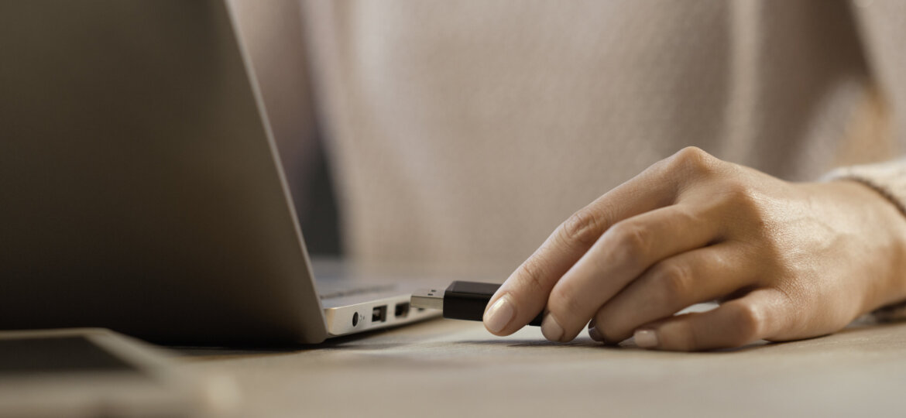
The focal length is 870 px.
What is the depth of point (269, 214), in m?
0.267
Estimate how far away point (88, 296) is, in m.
0.303
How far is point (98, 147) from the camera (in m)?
0.266
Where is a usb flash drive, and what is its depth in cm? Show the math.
Location: (461, 300)
Edges: (412, 296), (543, 312)
Apparent span = √((543 − 412)² + (312 − 296)²) = 132 px
Actual span ≈ 5.0 cm
Distance = focal length × actual span ÷ apparent span = 870 × 5.0 ÷ 132 = 33.0 cm
